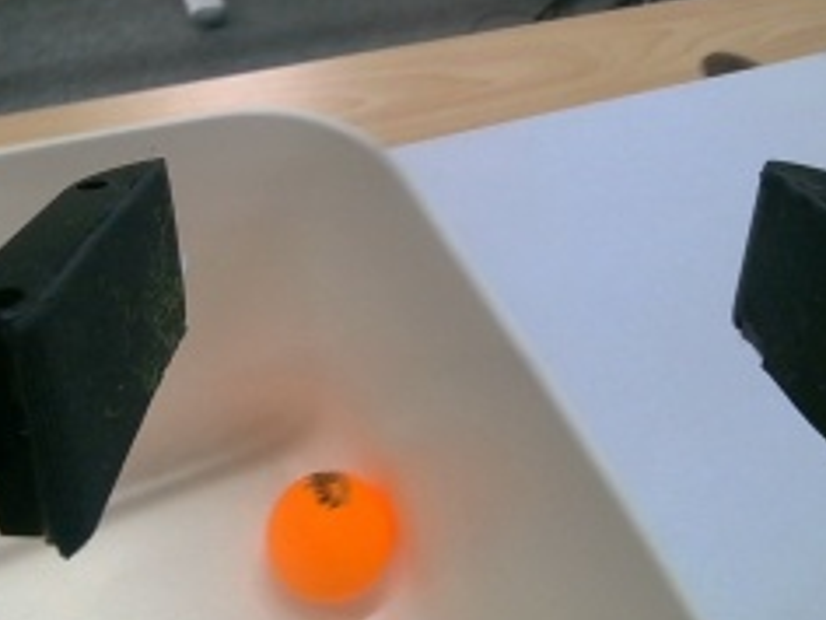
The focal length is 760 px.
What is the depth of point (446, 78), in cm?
46.6
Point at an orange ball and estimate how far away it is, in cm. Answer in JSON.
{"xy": [330, 537], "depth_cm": 23.8}
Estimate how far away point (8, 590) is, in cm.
24.0
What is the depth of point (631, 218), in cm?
38.4
